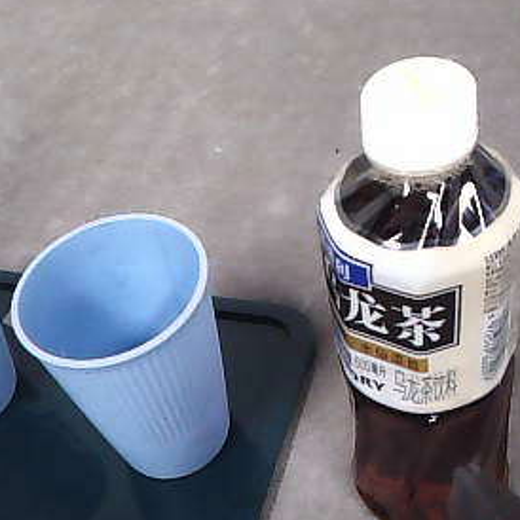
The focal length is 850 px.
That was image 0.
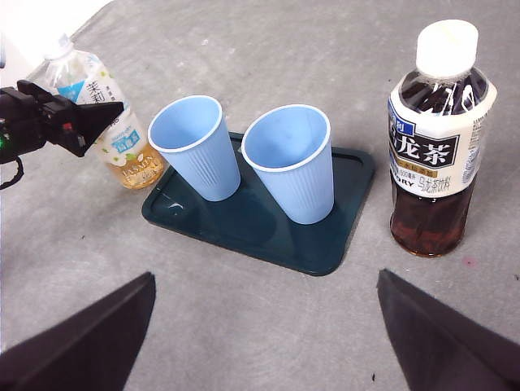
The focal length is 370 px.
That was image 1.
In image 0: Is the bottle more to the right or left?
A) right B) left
A)
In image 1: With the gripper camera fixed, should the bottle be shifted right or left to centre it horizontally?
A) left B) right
A)
